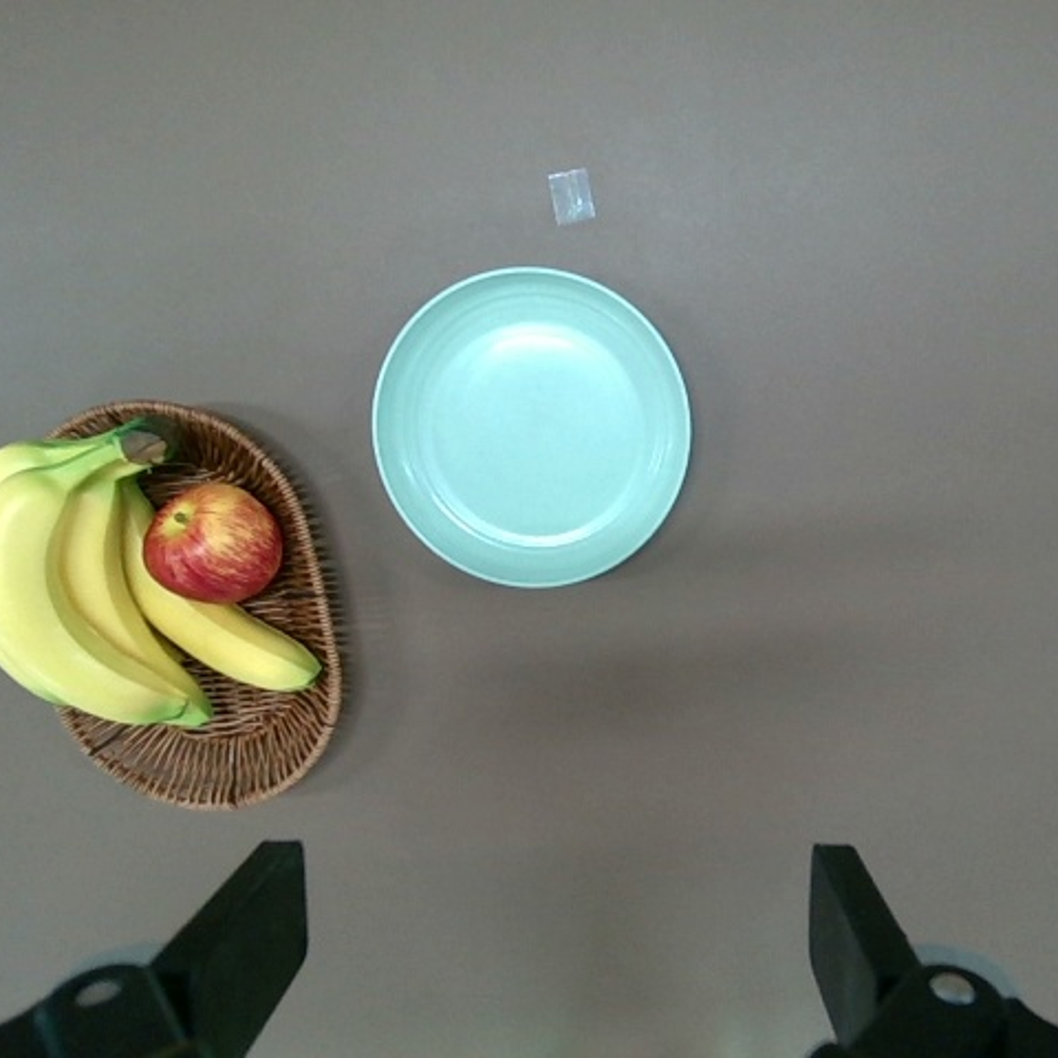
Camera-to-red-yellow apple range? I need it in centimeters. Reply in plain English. I'd say 50.5 centimetres.
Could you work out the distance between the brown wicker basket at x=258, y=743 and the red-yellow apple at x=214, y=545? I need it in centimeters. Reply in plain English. It's about 16.7 centimetres.
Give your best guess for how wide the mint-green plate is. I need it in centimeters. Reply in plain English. 19.6 centimetres wide.
